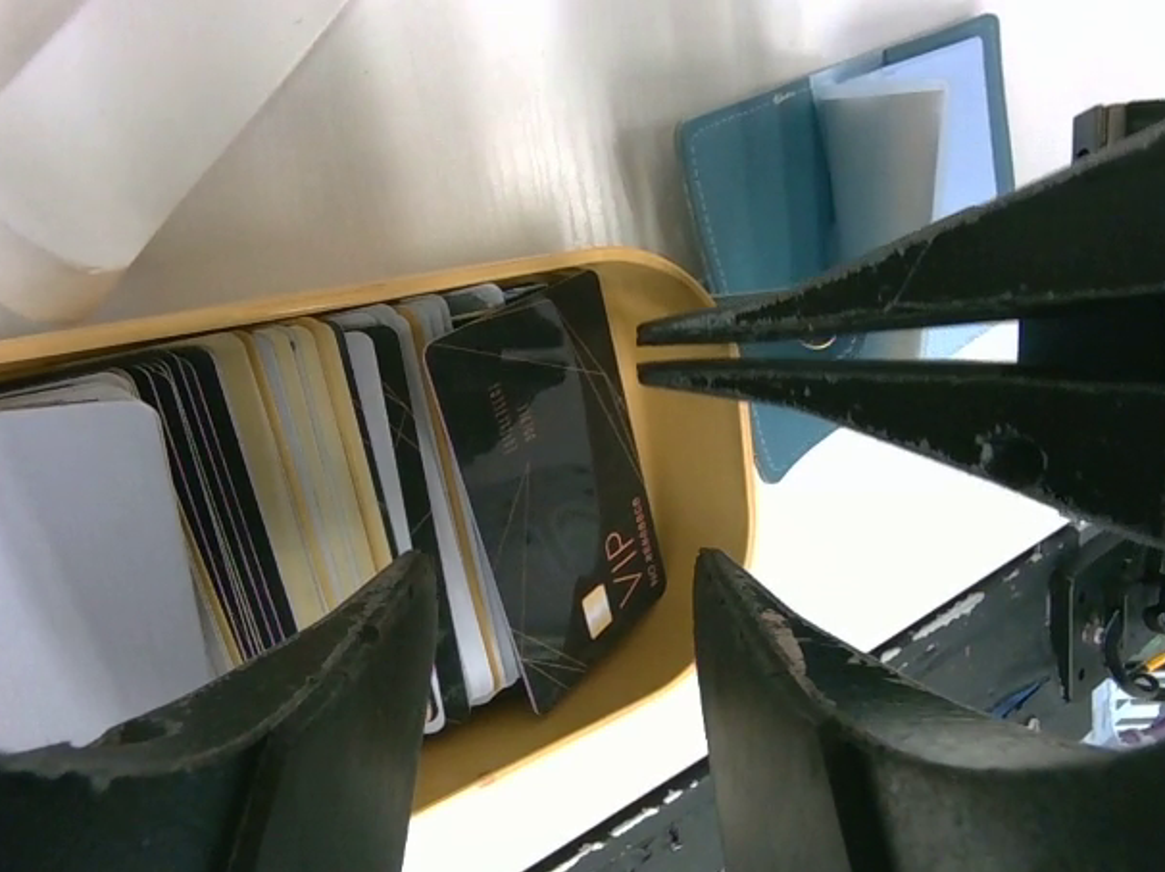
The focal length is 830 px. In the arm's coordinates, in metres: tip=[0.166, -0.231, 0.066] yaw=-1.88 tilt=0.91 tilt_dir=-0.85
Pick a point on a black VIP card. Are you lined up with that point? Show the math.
Black VIP card: at (545, 481)
Spot straight below the gripper: (495, 540)
Gap right in the picture ≈ 0.013 m
Gap up in the picture ≈ 0.011 m
Picture right, in the arm's axes = (cos(yaw), sin(yaw)) = (cos(-1.88), sin(-1.88)) = (-0.304, -0.953)
Picture up, in the arm's axes = (-sin(yaw), cos(yaw)) = (0.953, -0.304)
Move = gap right × picture right + gap up × picture up = 0.013 × (-0.304, -0.953) + 0.011 × (0.953, -0.304) = (0.007, -0.016) m
New position = tip + move = (0.166, -0.231) + (0.007, -0.016) = (0.173, -0.247) m
Length of the move = √(0.007² + (-0.016)²) = 0.017 m
Lined up (within 0.02 m)? 0.017 < 0.02, so yes
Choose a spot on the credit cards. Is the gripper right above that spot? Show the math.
Credit cards: at (322, 481)
Spot straight below the gripper: (495, 540)
Gap right in the picture ≈ -0.034 m
Gap up in the picture ≈ 0.015 m
Picture right, in the arm's axes = (cos(yaw), sin(yaw)) = (cos(-1.88), sin(-1.88)) = (-0.304, -0.953)
Picture up, in the arm's axes = (-sin(yaw), cos(yaw)) = (0.953, -0.304)
Move = gap right × picture right + gap up × picture up = -0.034 × (-0.304, -0.953) + 0.015 × (0.953, -0.304) = (0.025, 0.028) m
New position = tip + move = (0.166, -0.231) + (0.025, 0.028) = (0.191, -0.203) m
Length of the move = √(0.025² + 0.028²) = 0.038 m
Lined up (within 0.02 m)? 0.038 ≥ 0.02, so no
